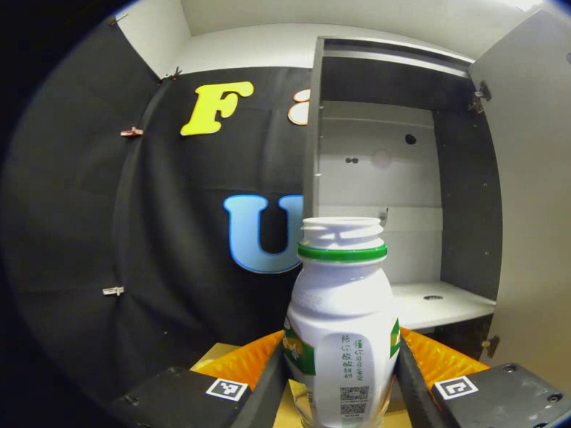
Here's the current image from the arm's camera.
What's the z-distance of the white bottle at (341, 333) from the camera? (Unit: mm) 79 mm
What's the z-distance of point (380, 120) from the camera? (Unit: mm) 600 mm
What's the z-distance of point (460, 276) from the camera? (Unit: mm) 419 mm
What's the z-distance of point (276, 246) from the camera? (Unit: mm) 767 mm
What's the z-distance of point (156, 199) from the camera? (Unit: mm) 815 mm
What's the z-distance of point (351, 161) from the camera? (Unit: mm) 598 mm
